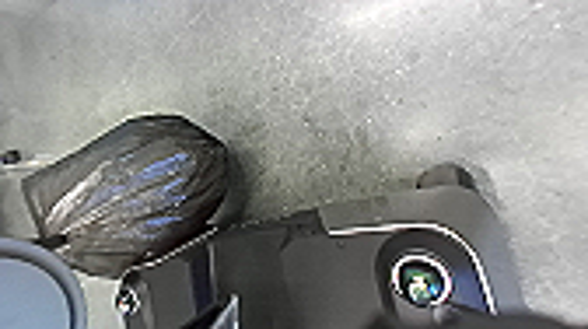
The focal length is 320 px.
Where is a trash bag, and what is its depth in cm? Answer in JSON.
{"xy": [127, 197], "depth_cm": 54.0}
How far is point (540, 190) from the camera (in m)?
0.485
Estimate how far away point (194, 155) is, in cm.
57.4
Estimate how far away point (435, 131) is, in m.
0.554
